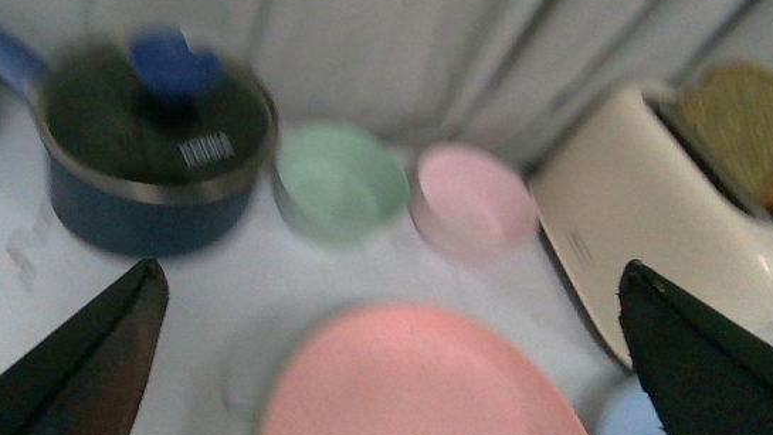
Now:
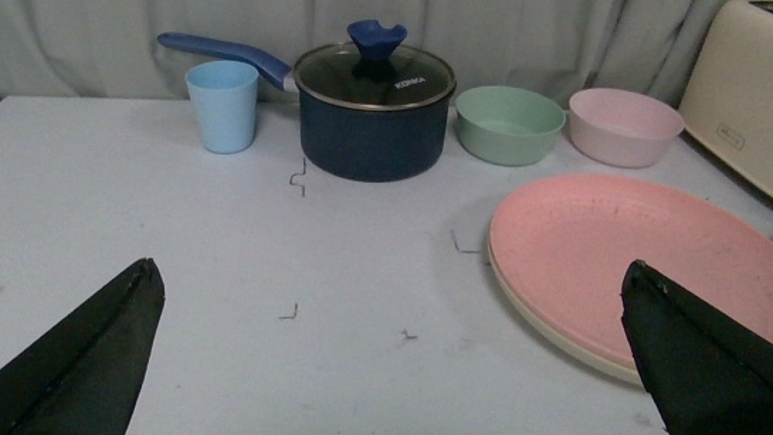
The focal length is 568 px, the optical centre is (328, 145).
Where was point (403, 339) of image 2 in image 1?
out of view
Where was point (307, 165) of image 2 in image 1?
[48, 220]
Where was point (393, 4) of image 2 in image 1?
[216, 2]
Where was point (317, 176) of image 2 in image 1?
[57, 244]
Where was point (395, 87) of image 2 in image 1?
[181, 152]
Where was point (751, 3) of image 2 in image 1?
[644, 100]
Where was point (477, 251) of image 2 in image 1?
[250, 411]
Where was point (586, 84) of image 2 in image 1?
[447, 137]
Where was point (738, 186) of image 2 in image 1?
[571, 303]
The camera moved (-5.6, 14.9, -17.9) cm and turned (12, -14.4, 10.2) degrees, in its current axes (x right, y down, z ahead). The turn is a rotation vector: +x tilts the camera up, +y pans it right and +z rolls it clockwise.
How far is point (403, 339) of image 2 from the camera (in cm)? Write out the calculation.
Same point in image 1: out of view, so can't triangulate
Depth ≈ 40.7 cm
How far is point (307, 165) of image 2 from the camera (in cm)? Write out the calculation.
Same point in image 1: (48, 220)
Lens distortion: small
Corrected for the turn = (48, 220) rotated by (-12, 14.4, -10.2) degrees = (225, 370)
Disparity in y = 370 - 165 = 205 px
Pixels from centre = 370 - 145 = 225 px
Depth = (focal length · move down - pixels from centre · move ahead) / disparity = (568 · 14.9 - 225 · (-17.9)) / 205 = (8463.2 - (-4027.5)) / 205 = 12490.7 / 205 = 60.9 cm
